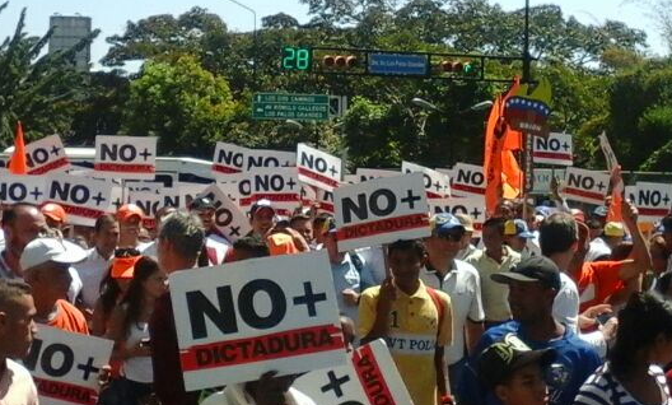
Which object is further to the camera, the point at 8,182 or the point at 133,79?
the point at 133,79

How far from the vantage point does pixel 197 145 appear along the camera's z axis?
71434 millimetres

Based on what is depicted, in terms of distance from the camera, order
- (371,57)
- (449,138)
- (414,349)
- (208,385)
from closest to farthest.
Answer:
1. (208,385)
2. (414,349)
3. (371,57)
4. (449,138)

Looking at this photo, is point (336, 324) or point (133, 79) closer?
point (336, 324)

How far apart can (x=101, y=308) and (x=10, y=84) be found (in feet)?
158

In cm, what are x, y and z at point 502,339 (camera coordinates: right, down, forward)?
(58, 48, 525)

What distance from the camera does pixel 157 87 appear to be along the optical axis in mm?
72385

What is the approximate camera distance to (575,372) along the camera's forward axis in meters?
5.63

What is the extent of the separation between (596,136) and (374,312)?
200 ft

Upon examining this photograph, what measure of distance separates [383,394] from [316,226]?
31.0ft

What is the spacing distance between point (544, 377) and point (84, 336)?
9.12 feet

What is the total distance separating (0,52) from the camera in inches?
2212

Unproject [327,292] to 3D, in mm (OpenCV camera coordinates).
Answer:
(-27, 293, 4922)

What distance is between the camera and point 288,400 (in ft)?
15.9

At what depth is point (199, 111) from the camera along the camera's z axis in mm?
71093

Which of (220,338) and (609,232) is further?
(609,232)

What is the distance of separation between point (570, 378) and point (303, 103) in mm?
48284

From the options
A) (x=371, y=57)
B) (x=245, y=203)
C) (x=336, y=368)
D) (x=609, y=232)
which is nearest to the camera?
(x=336, y=368)

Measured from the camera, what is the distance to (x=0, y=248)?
11.6 metres

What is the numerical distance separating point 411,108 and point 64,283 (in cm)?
5107

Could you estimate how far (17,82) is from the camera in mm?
55389

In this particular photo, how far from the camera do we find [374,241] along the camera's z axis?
8.97 metres

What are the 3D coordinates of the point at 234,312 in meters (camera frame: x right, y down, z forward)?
(-0.33, 0.35, 4.87)
